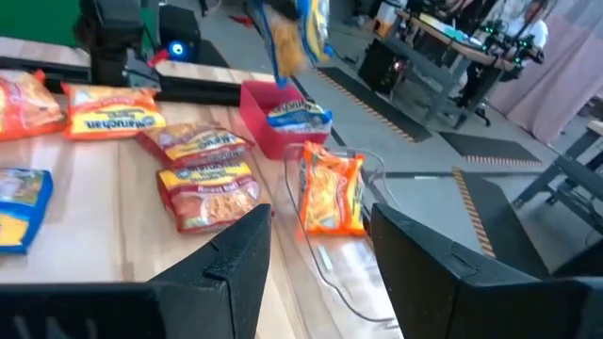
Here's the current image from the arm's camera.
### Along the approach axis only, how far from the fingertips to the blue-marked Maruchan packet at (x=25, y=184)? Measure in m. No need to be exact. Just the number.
0.22

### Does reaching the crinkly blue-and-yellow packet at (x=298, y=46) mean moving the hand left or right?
left

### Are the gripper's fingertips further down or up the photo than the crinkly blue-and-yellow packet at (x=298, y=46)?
down

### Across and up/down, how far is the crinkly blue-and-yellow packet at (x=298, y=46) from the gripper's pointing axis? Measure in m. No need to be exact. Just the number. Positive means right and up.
(-0.01, 0.06)

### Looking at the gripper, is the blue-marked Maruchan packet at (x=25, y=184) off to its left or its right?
left

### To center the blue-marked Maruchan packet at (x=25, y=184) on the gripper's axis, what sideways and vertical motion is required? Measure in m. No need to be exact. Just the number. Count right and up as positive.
(-0.32, -0.08)

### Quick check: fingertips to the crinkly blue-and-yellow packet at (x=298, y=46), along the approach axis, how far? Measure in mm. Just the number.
360

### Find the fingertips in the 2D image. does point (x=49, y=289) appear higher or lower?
lower

